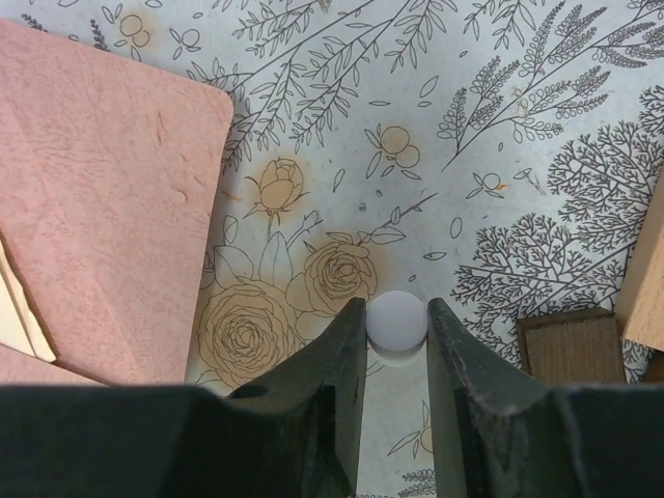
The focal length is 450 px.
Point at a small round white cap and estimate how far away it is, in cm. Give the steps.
Pixel: (396, 321)
Endpoints: (396, 291), (396, 353)
Apparent span = 353 - 291 = 62 px
Actual span ≈ 1.9 cm
Distance = focal length * actual span / apparent span = 450 * 1.9 / 62 = 13.8 cm
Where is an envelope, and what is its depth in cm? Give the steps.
Pixel: (91, 132)
Endpoints: (46, 337), (99, 50)
Apparent span = sqrt((99 - 46)^2 + (337 - 50)^2) = 292 px
Actual span ≈ 10.8 cm
Distance = focal length * actual span / apparent span = 450 * 10.8 / 292 = 16.6 cm
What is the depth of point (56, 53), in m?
0.161
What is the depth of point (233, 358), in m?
0.165
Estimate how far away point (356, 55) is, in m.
0.159
